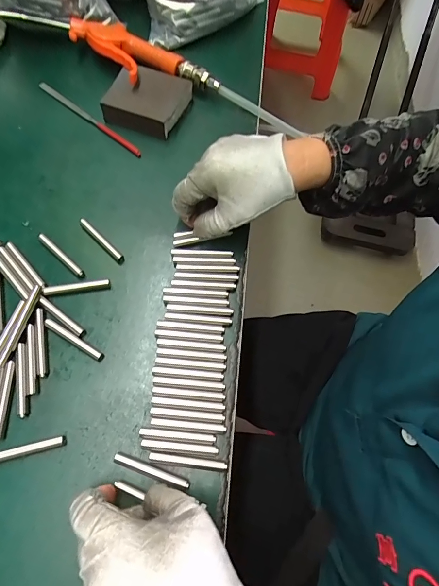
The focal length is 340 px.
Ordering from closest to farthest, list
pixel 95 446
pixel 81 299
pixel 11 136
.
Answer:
pixel 95 446 → pixel 81 299 → pixel 11 136

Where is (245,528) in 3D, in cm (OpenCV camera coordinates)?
(2.6, 23.9, 34.6)

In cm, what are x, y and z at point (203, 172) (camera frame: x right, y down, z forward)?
(-1.3, -9.8, 27.9)

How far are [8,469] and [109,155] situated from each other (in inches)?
12.00

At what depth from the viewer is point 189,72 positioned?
39.6 centimetres

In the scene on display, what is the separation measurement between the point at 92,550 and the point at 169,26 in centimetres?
52.9

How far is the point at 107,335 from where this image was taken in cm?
29.5

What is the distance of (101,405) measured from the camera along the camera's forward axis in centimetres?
27.4

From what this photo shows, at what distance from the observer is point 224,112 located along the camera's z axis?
0.401 metres

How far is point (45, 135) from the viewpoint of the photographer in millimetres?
375

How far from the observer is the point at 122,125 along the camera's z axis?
38.3 cm

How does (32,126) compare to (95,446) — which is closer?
(95,446)

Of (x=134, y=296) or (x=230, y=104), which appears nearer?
(x=134, y=296)

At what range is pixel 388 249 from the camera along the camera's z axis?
1.164 m

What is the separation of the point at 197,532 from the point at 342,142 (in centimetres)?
29.2

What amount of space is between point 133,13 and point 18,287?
0.413 meters

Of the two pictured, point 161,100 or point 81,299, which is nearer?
point 81,299

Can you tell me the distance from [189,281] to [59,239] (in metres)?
0.133

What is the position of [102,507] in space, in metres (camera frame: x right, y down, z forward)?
(-0.070, 0.129, 0.205)

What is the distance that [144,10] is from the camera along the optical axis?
17.88 inches

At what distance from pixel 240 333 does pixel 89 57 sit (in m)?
0.388

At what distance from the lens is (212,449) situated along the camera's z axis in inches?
10.19

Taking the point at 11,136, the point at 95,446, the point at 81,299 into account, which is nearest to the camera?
the point at 95,446
